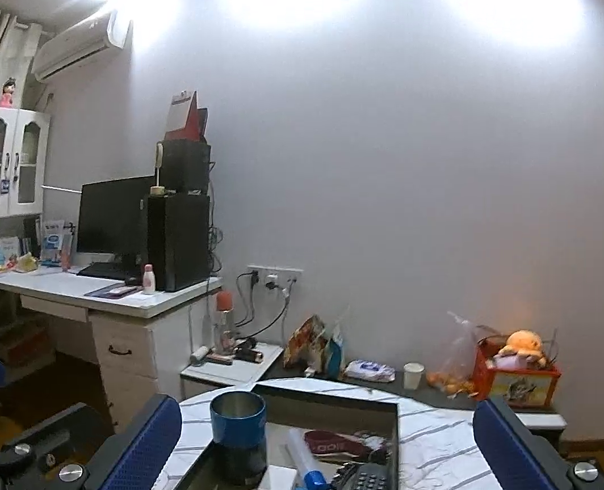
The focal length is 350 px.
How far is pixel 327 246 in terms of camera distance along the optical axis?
1.394 m

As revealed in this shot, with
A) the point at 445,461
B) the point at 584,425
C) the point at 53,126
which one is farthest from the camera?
the point at 53,126

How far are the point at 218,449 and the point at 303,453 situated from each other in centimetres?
11.5

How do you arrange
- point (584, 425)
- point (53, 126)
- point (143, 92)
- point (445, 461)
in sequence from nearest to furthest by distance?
1. point (445, 461)
2. point (584, 425)
3. point (143, 92)
4. point (53, 126)

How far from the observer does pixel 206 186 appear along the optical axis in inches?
56.19

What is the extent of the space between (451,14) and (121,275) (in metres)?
1.845

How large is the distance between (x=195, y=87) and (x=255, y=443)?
5.261 ft

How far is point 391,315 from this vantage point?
1.340 m

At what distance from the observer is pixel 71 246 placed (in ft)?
5.749

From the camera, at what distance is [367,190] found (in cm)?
133.8

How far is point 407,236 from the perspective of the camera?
130.9 centimetres

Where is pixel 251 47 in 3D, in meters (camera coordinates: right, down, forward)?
(-0.242, -0.929, 1.431)

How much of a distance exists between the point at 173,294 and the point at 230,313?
26.2cm

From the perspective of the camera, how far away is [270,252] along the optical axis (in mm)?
1463

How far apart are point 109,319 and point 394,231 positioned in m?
1.102

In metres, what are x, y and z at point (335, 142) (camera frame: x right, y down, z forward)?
(0.129, -0.416, 1.359)

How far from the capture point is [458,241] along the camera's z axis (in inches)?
49.47

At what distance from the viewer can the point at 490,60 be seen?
1.174 meters

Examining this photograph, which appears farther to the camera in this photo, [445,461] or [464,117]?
[464,117]

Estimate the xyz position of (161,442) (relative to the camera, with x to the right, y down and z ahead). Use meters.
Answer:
(-0.045, 0.058, 0.088)

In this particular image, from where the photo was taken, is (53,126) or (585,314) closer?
(585,314)

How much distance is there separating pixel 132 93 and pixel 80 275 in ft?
3.251
